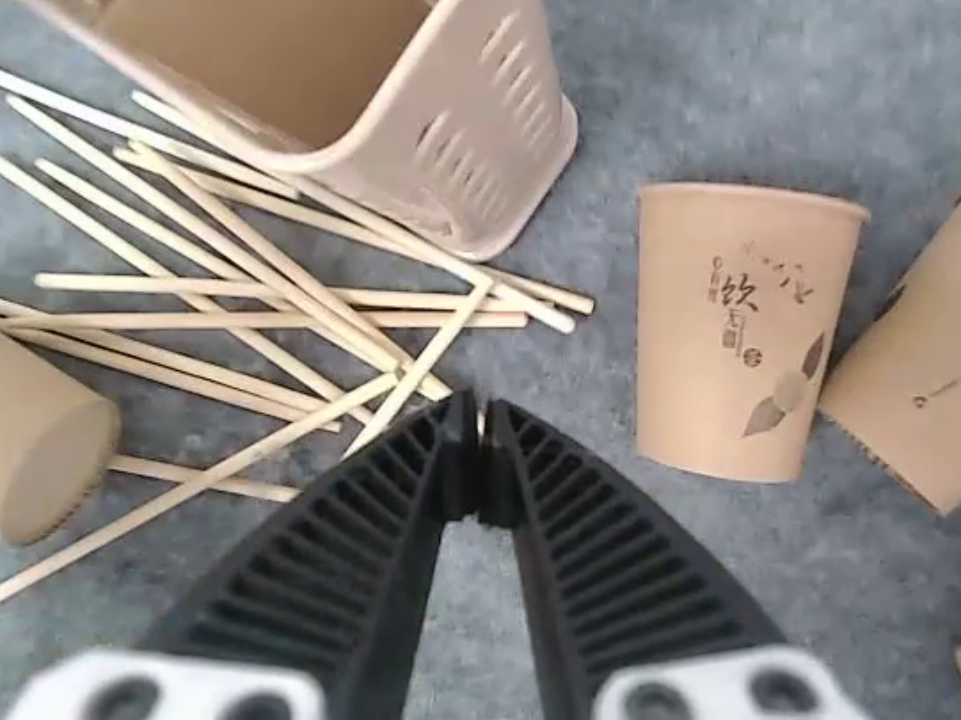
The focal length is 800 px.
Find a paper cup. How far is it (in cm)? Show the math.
Location: (743, 265)
Edges: (718, 474), (757, 189)
Apparent size = sqrt((757 - 718)^2 + (474 - 189)^2) = 288 px
Physical size ≈ 8.6 cm
Distance = focal length * physical size / apparent size = 800 * 8.6 / 288 = 23.9 cm
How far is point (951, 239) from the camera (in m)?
0.251
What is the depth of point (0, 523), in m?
0.253
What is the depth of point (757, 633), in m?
0.083
